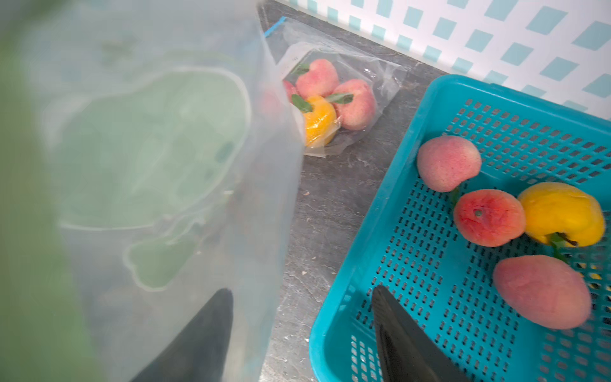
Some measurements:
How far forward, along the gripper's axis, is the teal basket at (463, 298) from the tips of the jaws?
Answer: The teal basket: 12.5 centimeters.
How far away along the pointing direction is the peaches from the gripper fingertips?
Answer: 14.8 centimeters or so.
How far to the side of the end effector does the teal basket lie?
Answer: Roughly 20.9 centimeters to the right.
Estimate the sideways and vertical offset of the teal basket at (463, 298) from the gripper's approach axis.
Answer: Go 20.9 centimeters to the right and 15.8 centimeters down.
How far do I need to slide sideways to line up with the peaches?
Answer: Estimate: 22.0 centimeters to the right.
